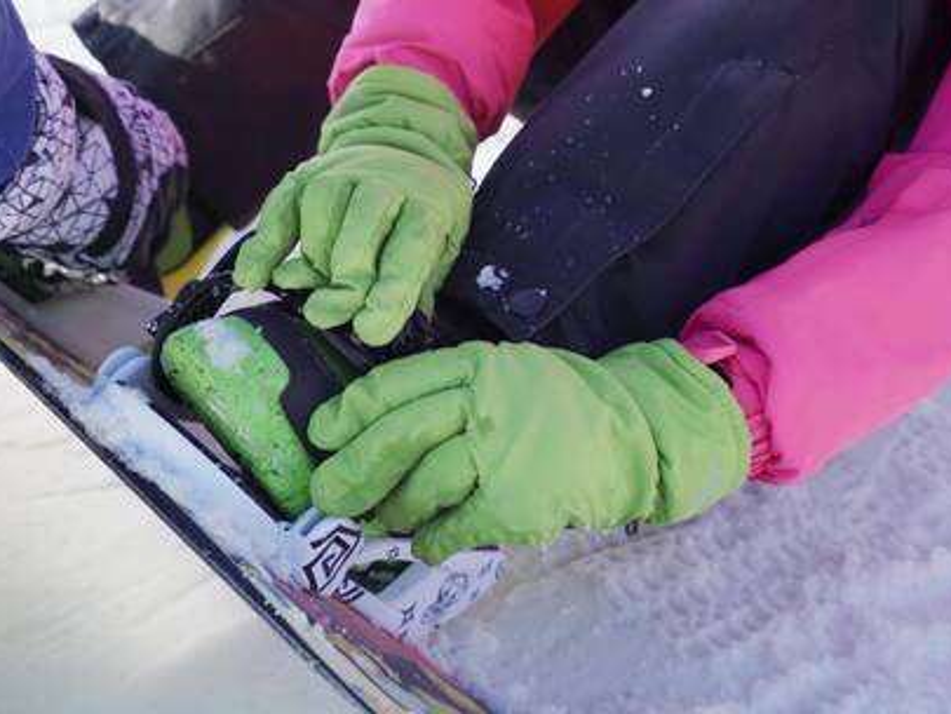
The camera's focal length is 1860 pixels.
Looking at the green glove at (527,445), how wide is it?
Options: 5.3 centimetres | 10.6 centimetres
10.6 centimetres
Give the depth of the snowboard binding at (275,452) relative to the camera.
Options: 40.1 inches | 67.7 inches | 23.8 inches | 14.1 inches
40.1 inches
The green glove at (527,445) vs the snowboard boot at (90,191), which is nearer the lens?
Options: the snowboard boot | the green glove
the green glove
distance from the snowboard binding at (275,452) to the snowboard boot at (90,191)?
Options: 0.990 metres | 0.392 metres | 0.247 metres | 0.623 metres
0.392 metres
